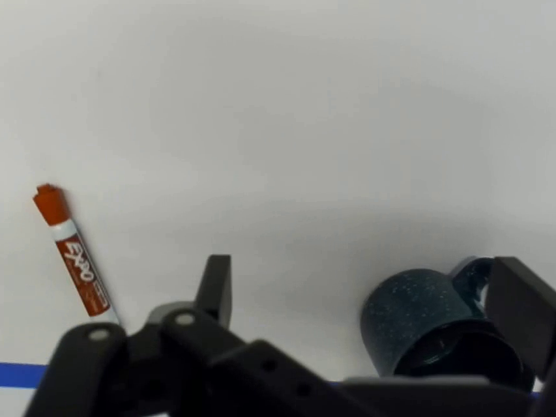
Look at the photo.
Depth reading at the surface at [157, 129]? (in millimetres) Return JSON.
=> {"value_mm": 335}
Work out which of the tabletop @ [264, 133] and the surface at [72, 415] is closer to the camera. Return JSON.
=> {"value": "surface at [72, 415]"}
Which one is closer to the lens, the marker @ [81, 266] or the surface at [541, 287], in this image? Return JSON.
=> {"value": "surface at [541, 287]"}
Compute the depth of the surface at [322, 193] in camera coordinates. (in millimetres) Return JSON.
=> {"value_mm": 363}
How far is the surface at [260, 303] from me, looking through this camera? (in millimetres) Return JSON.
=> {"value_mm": 387}
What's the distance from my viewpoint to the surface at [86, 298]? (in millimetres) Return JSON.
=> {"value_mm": 355}
